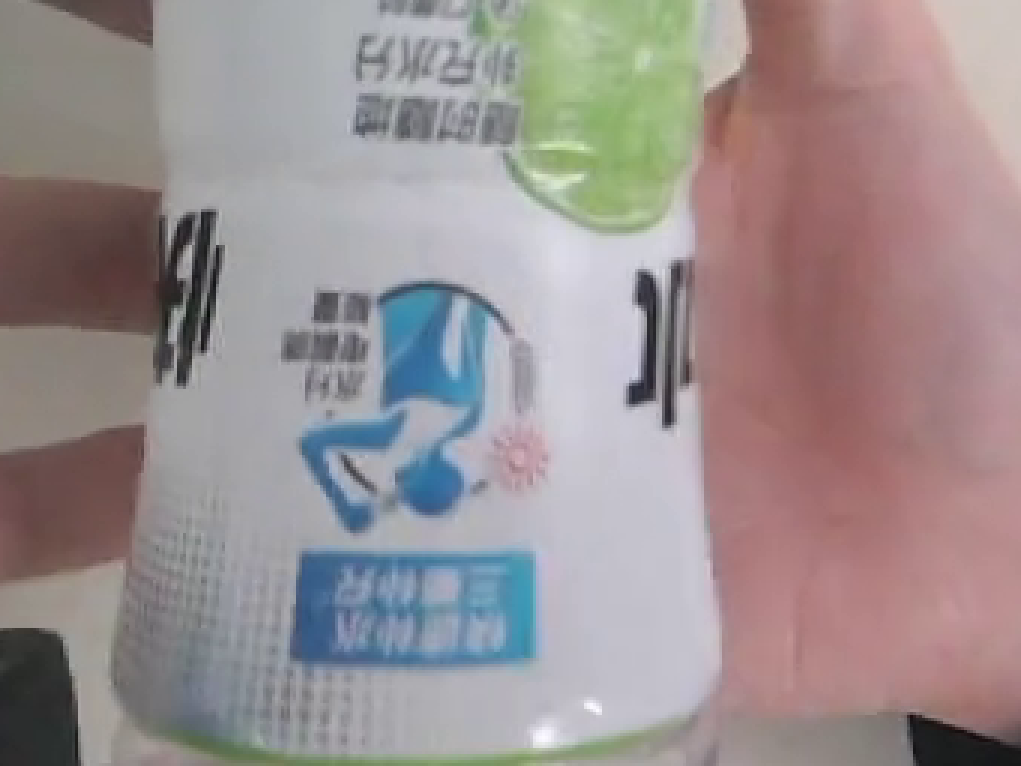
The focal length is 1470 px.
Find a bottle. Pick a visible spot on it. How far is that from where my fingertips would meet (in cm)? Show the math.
Where the fingertips would meet: at (645, 723), depth ≈ 12.0 cm
Bottle: at (420, 656), depth ≈ 11.1 cm
Ahead = object depth − fingertip depth = 11.1 − 12.0 = -0.9 cm
Right of the fingertips ≈ -1.7 cm
Down from the fingertips ≈ -0.8 cm
Straight-line distance = √(ahead² + right² + down²) = √((-0.9)² + (-1.7)² + (-0.8)²) = 2.1 cm
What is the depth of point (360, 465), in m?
0.110
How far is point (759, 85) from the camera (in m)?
0.175
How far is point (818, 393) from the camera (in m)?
0.181
